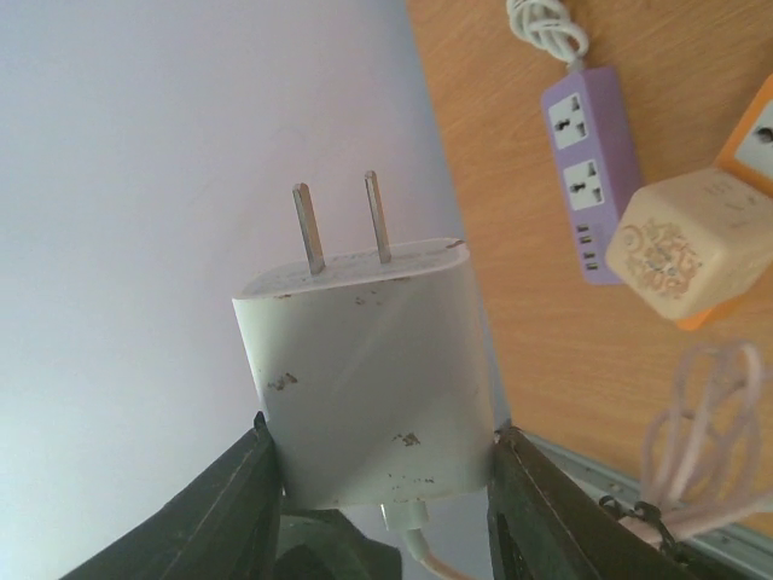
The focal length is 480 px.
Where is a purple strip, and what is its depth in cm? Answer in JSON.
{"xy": [586, 181], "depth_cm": 35.5}
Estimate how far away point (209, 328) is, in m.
0.563
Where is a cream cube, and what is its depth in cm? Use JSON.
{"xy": [676, 248], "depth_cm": 23.3}
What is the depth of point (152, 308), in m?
0.544
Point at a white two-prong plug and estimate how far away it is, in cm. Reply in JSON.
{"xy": [368, 376], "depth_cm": 8.1}
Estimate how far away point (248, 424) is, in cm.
57.7
